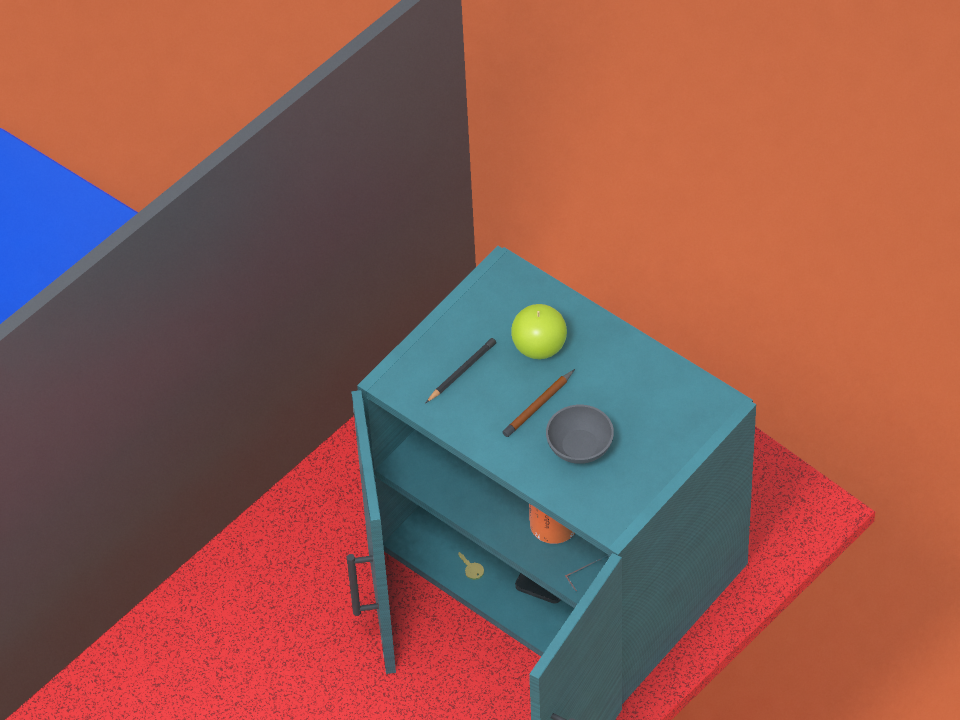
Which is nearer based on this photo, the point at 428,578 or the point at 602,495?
the point at 602,495

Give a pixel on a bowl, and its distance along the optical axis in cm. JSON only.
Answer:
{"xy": [579, 433], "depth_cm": 460.3}

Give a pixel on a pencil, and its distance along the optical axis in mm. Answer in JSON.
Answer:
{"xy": [462, 368], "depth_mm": 4665}

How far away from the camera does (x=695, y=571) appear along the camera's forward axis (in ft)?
15.661

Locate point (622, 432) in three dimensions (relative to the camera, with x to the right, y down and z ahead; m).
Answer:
(0.189, 0.096, 4.606)

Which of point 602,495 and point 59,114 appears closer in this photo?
point 602,495

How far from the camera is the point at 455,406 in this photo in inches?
182.69

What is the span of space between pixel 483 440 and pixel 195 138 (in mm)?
1870

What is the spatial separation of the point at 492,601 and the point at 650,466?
17.10 inches

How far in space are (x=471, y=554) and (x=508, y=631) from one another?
0.136m

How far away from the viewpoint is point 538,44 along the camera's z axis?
6436mm

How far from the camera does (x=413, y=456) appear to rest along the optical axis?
4.822 meters

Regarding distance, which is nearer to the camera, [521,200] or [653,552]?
[653,552]

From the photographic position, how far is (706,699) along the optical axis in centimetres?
559.5

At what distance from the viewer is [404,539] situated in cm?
496.5

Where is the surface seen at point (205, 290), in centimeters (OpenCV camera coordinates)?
(-38.2, -9.7, 484.3)

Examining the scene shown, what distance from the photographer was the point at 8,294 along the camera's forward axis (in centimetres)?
554.7

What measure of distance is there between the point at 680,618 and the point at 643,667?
0.087m

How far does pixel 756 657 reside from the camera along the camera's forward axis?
5.639 meters
